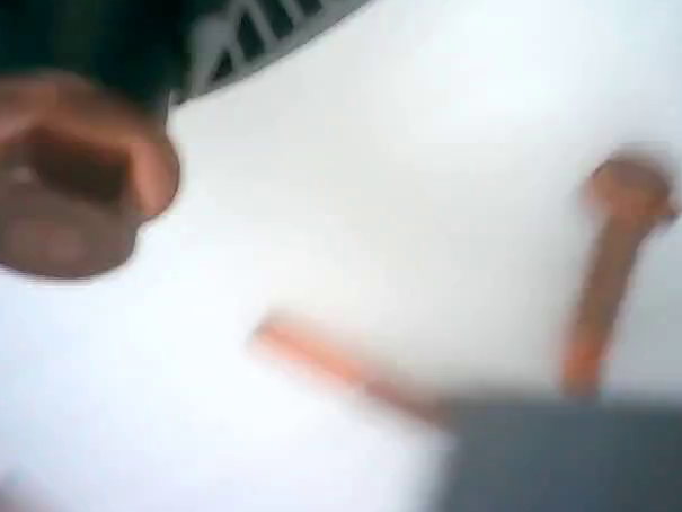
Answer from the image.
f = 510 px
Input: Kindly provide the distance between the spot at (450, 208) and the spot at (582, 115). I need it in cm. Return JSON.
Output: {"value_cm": 4.5}
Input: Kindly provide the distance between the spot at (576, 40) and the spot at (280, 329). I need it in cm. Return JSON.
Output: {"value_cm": 12.6}
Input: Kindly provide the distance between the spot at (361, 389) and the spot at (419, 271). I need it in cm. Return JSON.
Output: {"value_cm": 5.2}
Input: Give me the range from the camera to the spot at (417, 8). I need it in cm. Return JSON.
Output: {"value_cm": 12.7}
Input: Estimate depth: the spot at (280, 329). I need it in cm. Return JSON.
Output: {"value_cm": 18.3}
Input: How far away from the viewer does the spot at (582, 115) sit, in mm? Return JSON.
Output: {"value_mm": 143}
